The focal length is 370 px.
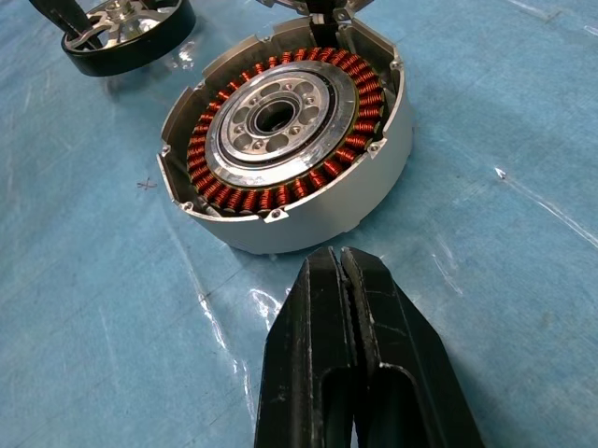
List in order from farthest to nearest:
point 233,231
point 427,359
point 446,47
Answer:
point 446,47
point 233,231
point 427,359

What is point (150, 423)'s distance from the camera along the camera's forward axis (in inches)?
5.08

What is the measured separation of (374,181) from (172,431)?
0.351 feet

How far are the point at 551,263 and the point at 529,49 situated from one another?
88mm

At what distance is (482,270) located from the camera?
0.113 metres

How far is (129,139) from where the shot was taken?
0.212m

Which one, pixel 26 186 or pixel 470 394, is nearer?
pixel 470 394

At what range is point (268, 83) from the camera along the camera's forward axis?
147 millimetres

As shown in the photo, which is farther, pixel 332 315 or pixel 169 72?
pixel 169 72

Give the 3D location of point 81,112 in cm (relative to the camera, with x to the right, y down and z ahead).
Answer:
(-14.3, -7.6, 24.5)

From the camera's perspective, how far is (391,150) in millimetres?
112

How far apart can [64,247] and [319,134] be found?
14.8 centimetres

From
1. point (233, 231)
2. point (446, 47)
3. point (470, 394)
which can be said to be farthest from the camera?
point (446, 47)

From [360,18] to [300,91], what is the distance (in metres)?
0.078

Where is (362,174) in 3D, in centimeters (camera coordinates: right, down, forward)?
(1.9, -1.5, 10.7)

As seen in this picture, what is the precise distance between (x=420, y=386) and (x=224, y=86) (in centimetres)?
14.7

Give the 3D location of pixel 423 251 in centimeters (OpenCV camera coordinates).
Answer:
(4.2, 0.8, 12.2)

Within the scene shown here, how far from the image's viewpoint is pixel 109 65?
0.730ft

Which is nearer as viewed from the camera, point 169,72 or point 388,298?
point 388,298

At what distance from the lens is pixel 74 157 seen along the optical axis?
224 millimetres

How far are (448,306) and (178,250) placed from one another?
0.110 meters

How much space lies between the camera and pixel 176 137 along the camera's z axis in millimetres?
154

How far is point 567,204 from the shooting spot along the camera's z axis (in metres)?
0.112
